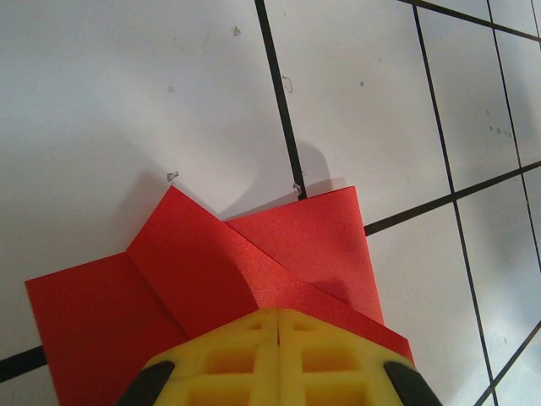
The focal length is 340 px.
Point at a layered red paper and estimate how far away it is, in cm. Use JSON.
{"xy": [194, 272], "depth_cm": 8.1}
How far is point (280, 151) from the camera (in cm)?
10.6
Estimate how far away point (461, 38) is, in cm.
19.3
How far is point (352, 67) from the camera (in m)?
0.132
